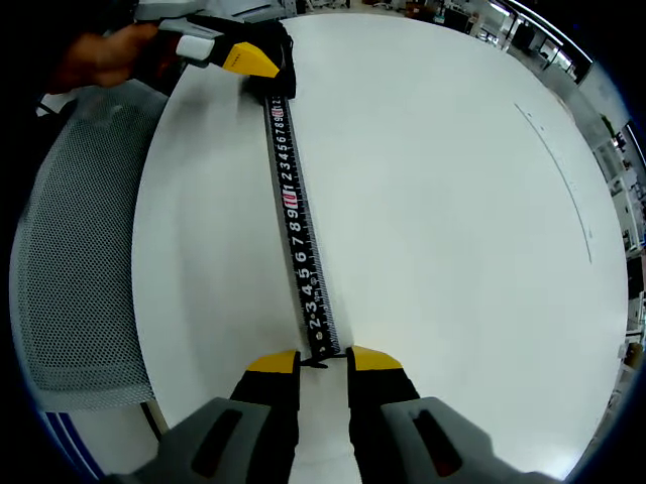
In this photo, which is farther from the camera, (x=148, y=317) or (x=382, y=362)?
(x=148, y=317)

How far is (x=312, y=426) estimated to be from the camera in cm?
11.4

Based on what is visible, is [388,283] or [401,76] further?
[401,76]

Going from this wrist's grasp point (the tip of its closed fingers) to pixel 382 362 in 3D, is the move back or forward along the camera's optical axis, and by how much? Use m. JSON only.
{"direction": "back", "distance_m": 0.039}

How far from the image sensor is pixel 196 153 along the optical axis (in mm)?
170

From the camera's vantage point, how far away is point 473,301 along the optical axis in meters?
0.130

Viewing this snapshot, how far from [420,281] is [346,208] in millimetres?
73

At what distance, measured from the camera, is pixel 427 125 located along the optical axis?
0.169 metres

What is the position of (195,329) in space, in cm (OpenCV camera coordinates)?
(-10.0, 6.1, 13.2)

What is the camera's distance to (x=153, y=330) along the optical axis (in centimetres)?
13.1

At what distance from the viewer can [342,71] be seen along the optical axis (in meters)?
0.195

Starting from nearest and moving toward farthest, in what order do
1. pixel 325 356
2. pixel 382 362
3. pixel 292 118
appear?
pixel 382 362
pixel 325 356
pixel 292 118

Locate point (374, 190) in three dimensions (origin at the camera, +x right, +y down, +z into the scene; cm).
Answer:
(3.6, -4.4, 15.2)

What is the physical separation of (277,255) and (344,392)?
10.5cm

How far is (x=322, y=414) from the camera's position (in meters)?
0.116

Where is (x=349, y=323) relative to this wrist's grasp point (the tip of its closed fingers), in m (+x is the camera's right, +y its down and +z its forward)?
(0.011, -0.014, 0.006)

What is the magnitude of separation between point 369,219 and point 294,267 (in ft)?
0.203

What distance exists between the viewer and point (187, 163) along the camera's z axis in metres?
0.168

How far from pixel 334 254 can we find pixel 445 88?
0.270m

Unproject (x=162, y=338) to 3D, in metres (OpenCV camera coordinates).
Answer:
(-0.140, 0.076, 0.129)

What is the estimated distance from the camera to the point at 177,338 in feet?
0.426

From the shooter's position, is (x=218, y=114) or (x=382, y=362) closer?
(x=382, y=362)

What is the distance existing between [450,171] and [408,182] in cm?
4.7

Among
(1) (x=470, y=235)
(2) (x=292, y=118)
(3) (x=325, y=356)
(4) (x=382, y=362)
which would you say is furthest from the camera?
(2) (x=292, y=118)

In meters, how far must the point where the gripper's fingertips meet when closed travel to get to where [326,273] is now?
0.048

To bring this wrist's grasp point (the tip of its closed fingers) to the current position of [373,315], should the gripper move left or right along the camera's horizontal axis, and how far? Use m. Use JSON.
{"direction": "right", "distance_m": 0.027}

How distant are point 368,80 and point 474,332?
0.276 meters
